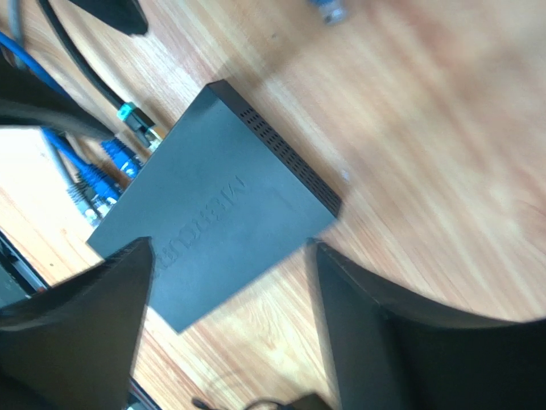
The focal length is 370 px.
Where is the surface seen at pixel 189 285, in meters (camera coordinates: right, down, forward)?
(-0.058, 0.055, 0.248)

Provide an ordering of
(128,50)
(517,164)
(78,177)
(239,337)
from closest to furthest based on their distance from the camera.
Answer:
(517,164) < (128,50) < (78,177) < (239,337)

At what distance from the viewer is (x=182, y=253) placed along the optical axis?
0.238 metres

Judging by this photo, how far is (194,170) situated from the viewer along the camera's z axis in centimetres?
20.9

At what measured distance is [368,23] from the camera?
18.0 cm

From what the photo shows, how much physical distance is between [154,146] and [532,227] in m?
0.214

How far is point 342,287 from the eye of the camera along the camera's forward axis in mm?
105

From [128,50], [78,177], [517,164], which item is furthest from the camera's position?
[78,177]

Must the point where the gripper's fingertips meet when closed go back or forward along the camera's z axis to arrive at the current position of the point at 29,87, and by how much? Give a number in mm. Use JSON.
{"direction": "back", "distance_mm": 42}

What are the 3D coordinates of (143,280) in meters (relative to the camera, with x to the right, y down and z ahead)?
(-0.046, 0.027, 0.126)

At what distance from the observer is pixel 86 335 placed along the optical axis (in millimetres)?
78

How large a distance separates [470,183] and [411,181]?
1.08 inches

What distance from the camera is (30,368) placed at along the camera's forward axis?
5.6cm

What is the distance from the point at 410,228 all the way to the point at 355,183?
0.131ft

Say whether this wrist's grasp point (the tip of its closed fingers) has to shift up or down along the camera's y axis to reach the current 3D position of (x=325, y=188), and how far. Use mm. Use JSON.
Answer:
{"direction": "up", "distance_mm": 26}

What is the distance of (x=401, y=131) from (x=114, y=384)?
17.2 cm

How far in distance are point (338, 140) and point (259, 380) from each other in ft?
0.694

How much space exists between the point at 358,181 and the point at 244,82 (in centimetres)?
8.5

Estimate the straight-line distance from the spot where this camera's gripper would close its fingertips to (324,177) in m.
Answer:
0.089

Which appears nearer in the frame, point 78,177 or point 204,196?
point 204,196

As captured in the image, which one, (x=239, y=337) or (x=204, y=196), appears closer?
(x=204, y=196)

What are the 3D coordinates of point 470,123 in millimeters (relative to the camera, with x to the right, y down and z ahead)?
(95, -39, 187)

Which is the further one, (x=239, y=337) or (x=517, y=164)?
(x=239, y=337)

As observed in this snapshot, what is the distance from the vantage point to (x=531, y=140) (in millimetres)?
184

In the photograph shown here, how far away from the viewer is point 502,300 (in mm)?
220

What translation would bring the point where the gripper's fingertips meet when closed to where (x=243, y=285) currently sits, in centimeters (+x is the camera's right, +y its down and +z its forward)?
(-0.2, 3.5, 8.6)

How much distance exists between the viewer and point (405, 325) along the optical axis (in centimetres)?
6.9
